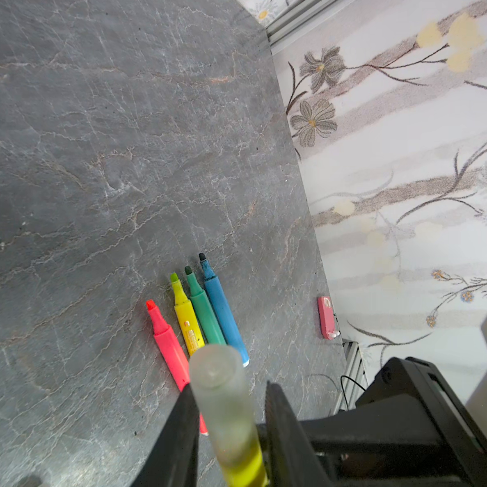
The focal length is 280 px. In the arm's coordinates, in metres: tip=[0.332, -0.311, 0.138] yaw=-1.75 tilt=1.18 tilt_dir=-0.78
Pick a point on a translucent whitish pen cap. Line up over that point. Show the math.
Translucent whitish pen cap: pixel (245, 460)
Going straight down, the gripper lands at: (58, 383)
Gap right in the image ≈ -0.002 m
Gap up in the image ≈ -0.016 m
Image right, in the arm's axes = (cos(yaw), sin(yaw)) = (cos(-1.75), sin(-1.75)) = (-0.178, -0.984)
Image up, in the arm's axes = (-sin(yaw), cos(yaw)) = (0.984, -0.178)
Move = gap right · image right + gap up · image up = -0.002 · (-0.178, -0.984) + (-0.016) · (0.984, -0.178) = (-0.015, 0.005) m
New position = tip + move = (0.332, -0.311) + (-0.015, 0.005) = (0.317, -0.306) m
Distance to move = √((-0.015)² + 0.005²) = 0.016 m
Lined up already (within 0.02 m)? 0.016 < 0.02, so yes
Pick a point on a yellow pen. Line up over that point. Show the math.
Yellow pen: pixel (185, 313)
Going straight down, the gripper lands at: (58, 383)
Gap right in the image ≈ 0.085 m
Gap up in the image ≈ 0.046 m
Image right, in the arm's axes = (cos(yaw), sin(yaw)) = (cos(-1.75), sin(-1.75)) = (-0.178, -0.984)
Image up, in the arm's axes = (-sin(yaw), cos(yaw)) = (0.984, -0.178)
Move = gap right · image right + gap up · image up = 0.085 · (-0.178, -0.984) + 0.046 · (0.984, -0.178) = (0.030, -0.092) m
New position = tip + move = (0.332, -0.311) + (0.030, -0.092) = (0.362, -0.403) m
Distance to move = √(0.030² + (-0.092)²) = 0.097 m
Lined up already (within 0.02 m)? 0.097 ≥ 0.02, so no
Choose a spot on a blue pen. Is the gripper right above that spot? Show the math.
Blue pen: pixel (213, 286)
Going straight down, the gripper lands at: (58, 383)
Gap right in the image ≈ 0.119 m
Gap up in the image ≈ 0.076 m
Image right, in the arm's axes = (cos(yaw), sin(yaw)) = (cos(-1.75), sin(-1.75)) = (-0.178, -0.984)
Image up, in the arm's axes = (-sin(yaw), cos(yaw)) = (0.984, -0.178)
Move = gap right · image right + gap up · image up = 0.119 · (-0.178, -0.984) + 0.076 · (0.984, -0.178) = (0.054, -0.131) m
New position = tip + move = (0.332, -0.311) + (0.054, -0.131) = (0.386, -0.442) m
Distance to move = √(0.054² + (-0.131)²) = 0.142 m
Lined up (within 0.02 m)? 0.142 ≥ 0.02, so no
